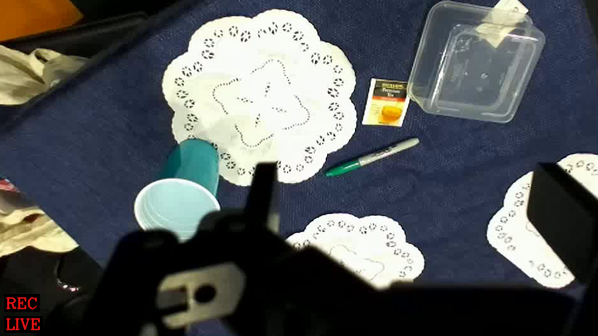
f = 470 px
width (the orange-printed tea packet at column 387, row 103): 5.5 cm.
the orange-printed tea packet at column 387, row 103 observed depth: 61.0 cm.
